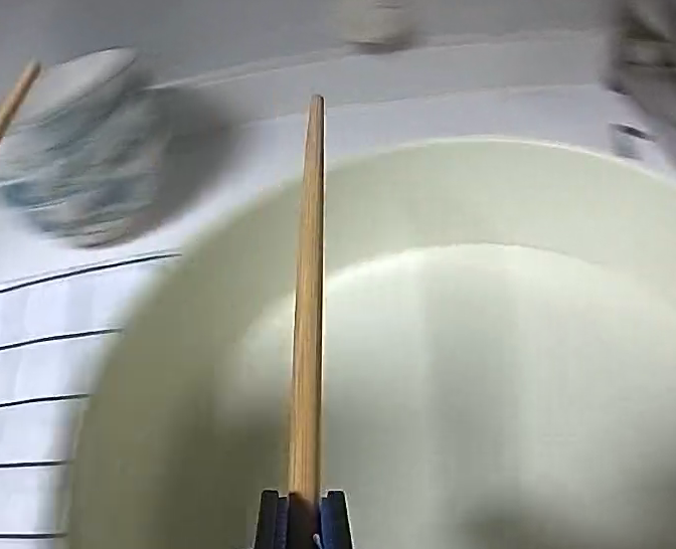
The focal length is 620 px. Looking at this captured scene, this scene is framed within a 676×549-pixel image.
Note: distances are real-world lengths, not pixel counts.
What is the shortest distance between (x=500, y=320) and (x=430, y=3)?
0.839 feet

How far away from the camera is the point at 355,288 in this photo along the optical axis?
288 millimetres

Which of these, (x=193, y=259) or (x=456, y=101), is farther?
(x=456, y=101)

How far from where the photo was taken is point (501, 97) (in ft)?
1.44

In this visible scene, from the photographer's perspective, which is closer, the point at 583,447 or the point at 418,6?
the point at 583,447

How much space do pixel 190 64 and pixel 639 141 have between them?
31.9 cm

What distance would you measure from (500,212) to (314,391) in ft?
0.58

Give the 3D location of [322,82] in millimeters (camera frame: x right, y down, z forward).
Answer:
(-10, -140, 436)

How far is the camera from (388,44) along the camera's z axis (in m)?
0.42

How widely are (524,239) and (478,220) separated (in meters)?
0.02

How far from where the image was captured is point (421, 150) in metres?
0.27

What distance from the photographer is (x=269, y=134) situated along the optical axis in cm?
43.8

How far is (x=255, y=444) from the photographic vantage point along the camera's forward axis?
238 mm

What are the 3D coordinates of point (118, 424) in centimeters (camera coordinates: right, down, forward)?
(-7.9, 5.3, 20.8)

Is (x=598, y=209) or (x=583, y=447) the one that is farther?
(x=598, y=209)

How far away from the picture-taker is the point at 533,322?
0.26 metres

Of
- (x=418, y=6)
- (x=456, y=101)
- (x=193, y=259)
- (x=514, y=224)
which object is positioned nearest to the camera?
(x=193, y=259)

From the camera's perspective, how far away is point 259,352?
269mm

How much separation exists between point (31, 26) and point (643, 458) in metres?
0.45

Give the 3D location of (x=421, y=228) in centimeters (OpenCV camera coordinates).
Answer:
(4.0, -2.2, 29.1)

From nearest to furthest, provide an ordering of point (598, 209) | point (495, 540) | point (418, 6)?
point (495, 540) → point (598, 209) → point (418, 6)

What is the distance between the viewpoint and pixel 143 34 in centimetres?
40.3

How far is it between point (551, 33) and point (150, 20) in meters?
0.29
